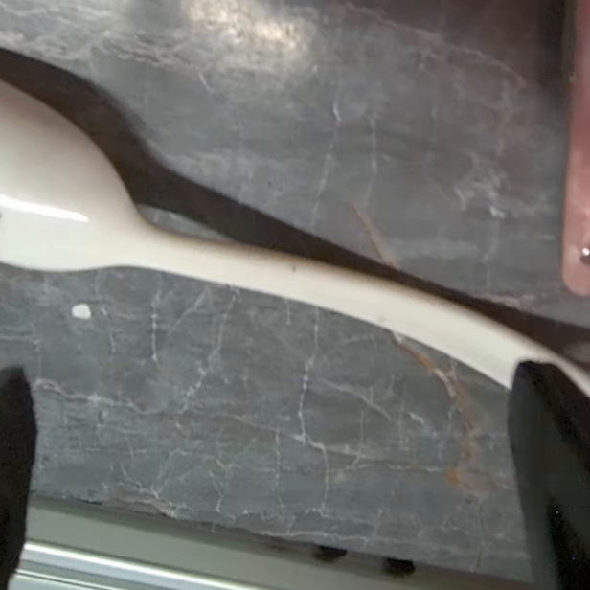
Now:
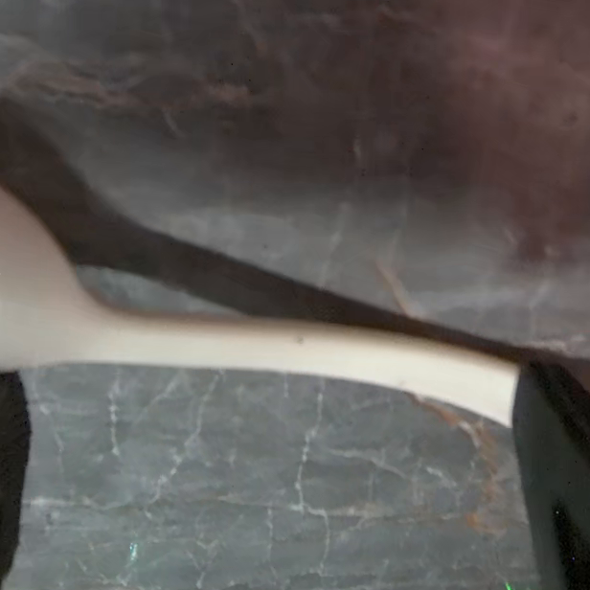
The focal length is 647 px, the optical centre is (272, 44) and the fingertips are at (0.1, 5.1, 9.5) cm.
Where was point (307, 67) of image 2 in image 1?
[298, 45]
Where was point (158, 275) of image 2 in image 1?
[190, 204]
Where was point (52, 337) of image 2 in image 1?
[112, 246]
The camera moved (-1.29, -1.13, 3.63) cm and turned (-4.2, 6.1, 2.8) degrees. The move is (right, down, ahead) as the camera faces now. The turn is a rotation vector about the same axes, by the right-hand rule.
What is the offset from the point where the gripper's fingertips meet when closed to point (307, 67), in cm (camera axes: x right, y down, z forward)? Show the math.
Match in image 1: (298, 45)
Lens distortion: small
With the camera's turn undone = (298, 45) rotated by (4.2, -6.1, -2.8) degrees = (228, -2)
Shift in x = 228 - 307 = -79 px
Pixels from centre = 228 - 272 = -44 px
Depth = (focal length * move right - pixels from centre * move ahead) / shift = (647 * (-1.29) - (-44) * 3.63) / (-79) = (-834.63 - (-159.72)) / (-79) = -674.91 / (-79) = 8.5 cm
Right of the camera = (x - centre x) * depth / focal length = (307 - 272) * 8.5 / 647 = 0.5 cm
Down from the camera = (y - centre y) * depth / focal length = (67 - 44) * 8.5 / 647 = 0.3 cm
From the fingertips = (right, down, depth) - fingertips = (0.5, 0.3, 8.5) - (0.1, 5.1, 9.5) = (0.4, -4.8, -1.0) cm
Between the fingers? no
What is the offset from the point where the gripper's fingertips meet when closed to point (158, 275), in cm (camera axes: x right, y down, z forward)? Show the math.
Match in image 1: (190, 204)
Lens distortion: small
With the camera's turn undone = (190, 204) rotated by (4.2, -6.1, -2.8) degrees = (127, 162)
Shift in y = 162 - 275 = -113 px
Pixels from centre = 162 - 44 = 118 px
Depth = (focal length * move down - pixels from centre * move ahead) / shift = (647 * (-1.13) - 118 * 3.63) / (-113) = (-731.11 - 428.34) / (-113) = -1159.45 / (-113) = 10.3 cm
Right of the camera: about -1.8 cm
Down from the camera: about 3.4 cm
From the fingertips = (right, down, depth) - fingertips = (-1.8, 3.4, 10.3) - (0.1, 5.1, 9.5) = (-1.9, -1.7, 0.8) cm
Between the fingers? maybe
